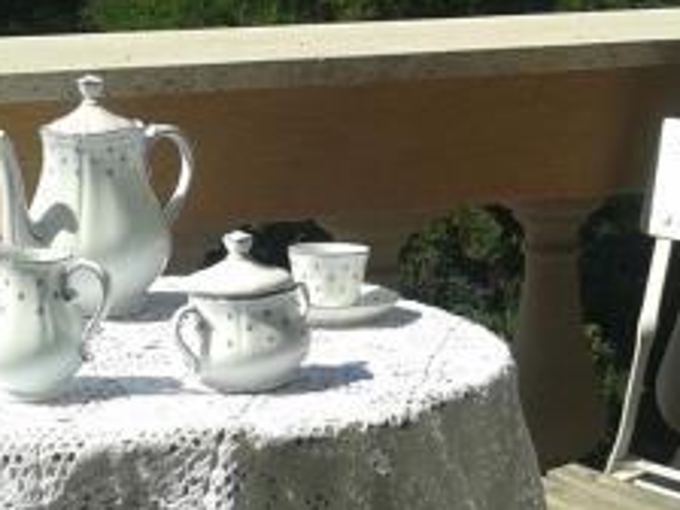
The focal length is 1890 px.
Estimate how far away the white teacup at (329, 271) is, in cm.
207.4
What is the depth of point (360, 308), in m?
2.04
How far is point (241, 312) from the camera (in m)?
1.76
